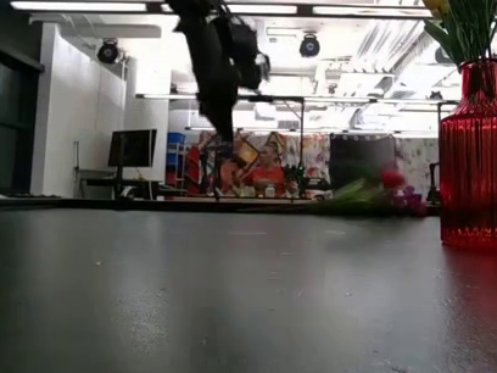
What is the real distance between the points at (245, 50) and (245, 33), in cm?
3.1
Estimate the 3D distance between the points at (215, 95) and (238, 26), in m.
0.170
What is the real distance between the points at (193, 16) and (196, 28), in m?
0.035
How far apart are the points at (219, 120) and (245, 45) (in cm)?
15.7
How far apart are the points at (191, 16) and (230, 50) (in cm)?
8.6
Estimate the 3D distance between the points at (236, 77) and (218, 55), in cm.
9.6
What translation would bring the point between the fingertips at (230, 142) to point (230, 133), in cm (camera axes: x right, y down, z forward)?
0.1, -1.4, -0.5
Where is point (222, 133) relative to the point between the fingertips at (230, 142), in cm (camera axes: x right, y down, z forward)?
-1.3, -1.4, -0.9
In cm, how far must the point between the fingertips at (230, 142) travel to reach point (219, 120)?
4.1
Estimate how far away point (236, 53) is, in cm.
71.1
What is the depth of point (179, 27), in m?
0.654
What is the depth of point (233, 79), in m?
0.586
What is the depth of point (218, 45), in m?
0.668
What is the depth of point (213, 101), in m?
0.633
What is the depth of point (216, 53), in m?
0.658
